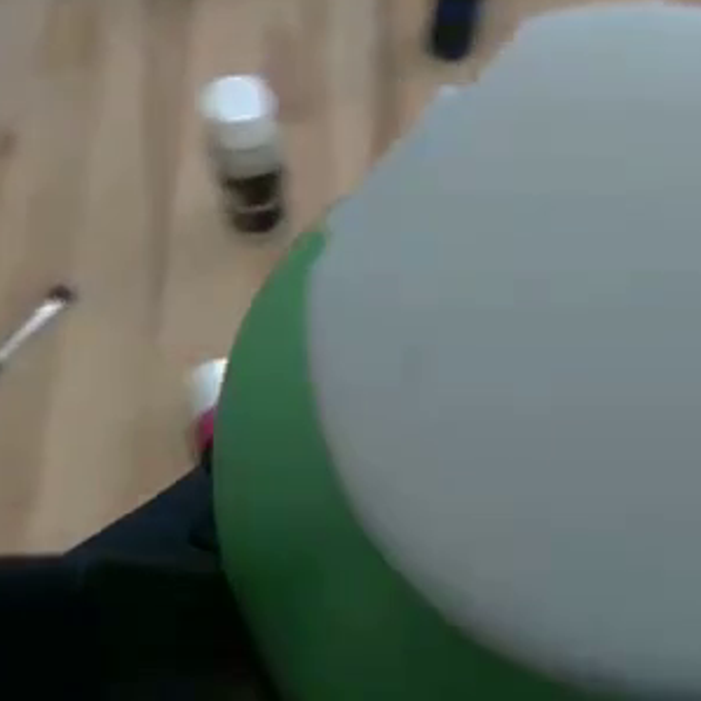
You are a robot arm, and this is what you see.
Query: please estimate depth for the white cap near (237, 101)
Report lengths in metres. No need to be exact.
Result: 0.33 metres
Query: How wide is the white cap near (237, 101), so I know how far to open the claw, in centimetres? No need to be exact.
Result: 3 centimetres
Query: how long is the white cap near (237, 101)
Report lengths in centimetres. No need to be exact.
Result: 4 centimetres
